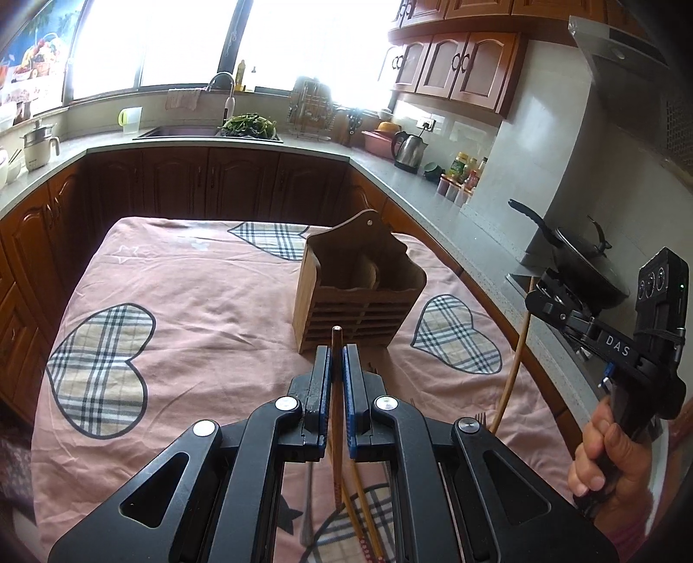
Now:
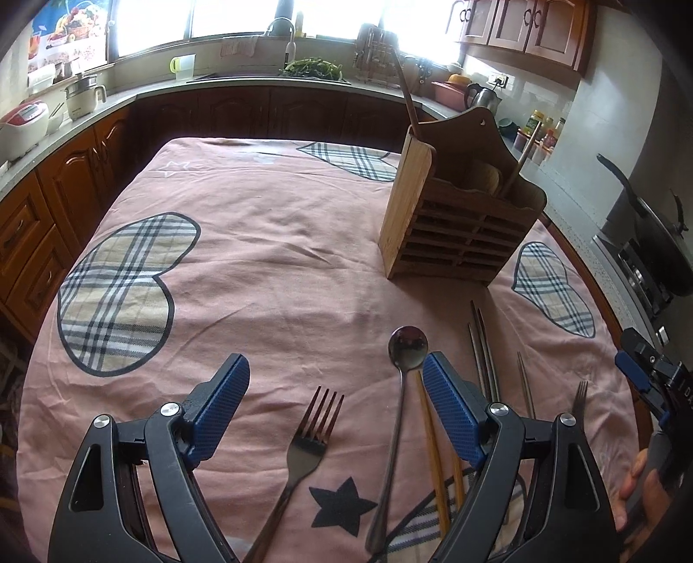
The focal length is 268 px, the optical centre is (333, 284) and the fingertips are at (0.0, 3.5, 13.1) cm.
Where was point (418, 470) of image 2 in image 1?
[329, 489]
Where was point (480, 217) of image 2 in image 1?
[365, 305]
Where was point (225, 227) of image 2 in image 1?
[174, 318]
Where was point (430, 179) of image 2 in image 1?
[317, 288]
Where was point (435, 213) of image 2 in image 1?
[326, 309]
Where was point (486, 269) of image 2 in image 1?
[380, 336]
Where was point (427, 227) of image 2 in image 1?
[322, 318]
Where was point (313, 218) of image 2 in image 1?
[240, 306]
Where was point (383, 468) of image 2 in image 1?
[303, 488]
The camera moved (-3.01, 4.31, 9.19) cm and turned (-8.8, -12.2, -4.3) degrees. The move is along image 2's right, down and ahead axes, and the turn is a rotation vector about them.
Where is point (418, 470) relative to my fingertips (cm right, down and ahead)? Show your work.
In image 1: (329, 489)
Lens distortion: too large to triangulate
Depth by eye ≈ 14.8 cm
Right of the camera ≈ 6.0 cm
Down from the camera ≈ 13.1 cm
Offset = (right, down, depth) − fingertips = (6.0, 13.1, 14.8) − (0.0, 3.5, 13.1) = (6.0, 9.6, 1.7) cm
Would closing now pinch that exact spot? no
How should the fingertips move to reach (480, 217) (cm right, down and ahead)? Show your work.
In image 1: (365, 305)
Lens distortion: too large to triangulate
Depth by eye ≈ 21.2 cm
Right of the camera ≈ 13.4 cm
Down from the camera ≈ -6.1 cm
Offset = (right, down, depth) − fingertips = (13.4, -6.1, 21.2) − (0.0, 3.5, 13.1) = (13.4, -9.6, 8.1) cm
Would closing now pinch that exact spot? no
